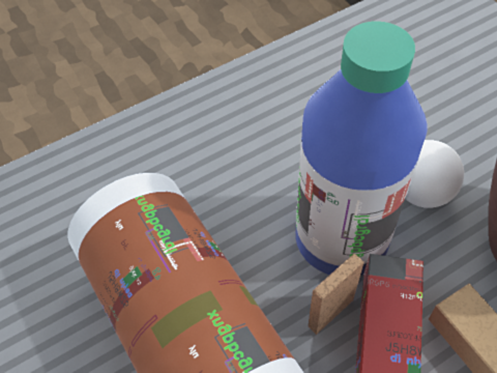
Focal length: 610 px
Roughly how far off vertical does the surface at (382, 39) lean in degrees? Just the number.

90

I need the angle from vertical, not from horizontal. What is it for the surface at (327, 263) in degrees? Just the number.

1

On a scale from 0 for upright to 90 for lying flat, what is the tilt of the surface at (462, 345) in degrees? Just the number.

1

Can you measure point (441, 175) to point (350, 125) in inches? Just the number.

4.7

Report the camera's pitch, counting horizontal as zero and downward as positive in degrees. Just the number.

56

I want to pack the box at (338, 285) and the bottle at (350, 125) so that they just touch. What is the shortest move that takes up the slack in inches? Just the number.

0.4

